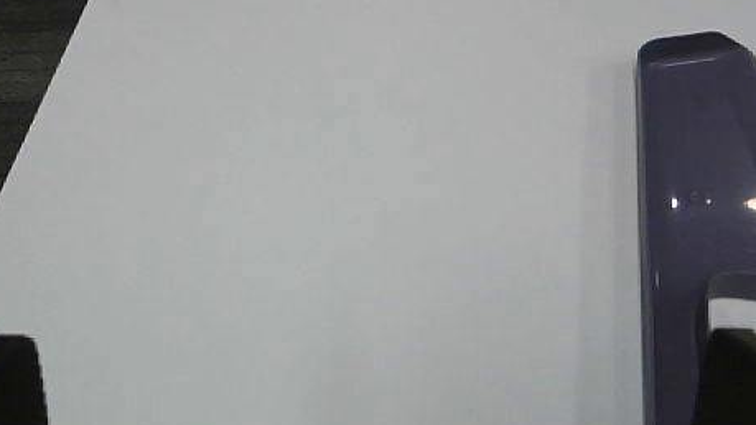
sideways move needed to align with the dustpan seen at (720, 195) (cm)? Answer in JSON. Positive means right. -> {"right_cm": 20.6}
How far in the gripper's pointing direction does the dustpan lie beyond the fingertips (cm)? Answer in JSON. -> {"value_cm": 33.0}
